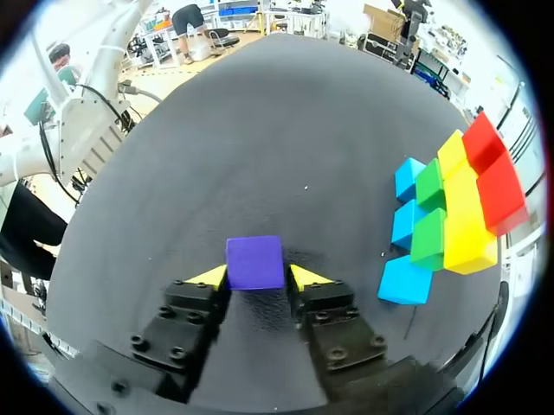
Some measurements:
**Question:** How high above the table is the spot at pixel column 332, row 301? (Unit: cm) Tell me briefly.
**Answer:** The spot at pixel column 332, row 301 is 4.7 cm above the table.

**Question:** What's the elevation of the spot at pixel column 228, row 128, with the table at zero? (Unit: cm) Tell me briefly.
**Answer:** Measured up from the table, the spot at pixel column 228, row 128 is at 0.0 cm.

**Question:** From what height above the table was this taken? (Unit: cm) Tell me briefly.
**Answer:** The lens's height over the table is 12.7 cm.

